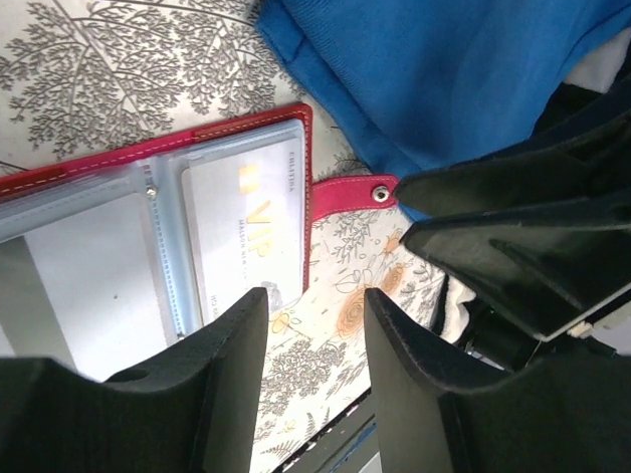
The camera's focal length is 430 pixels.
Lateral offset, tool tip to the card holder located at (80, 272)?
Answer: Left 77 mm.
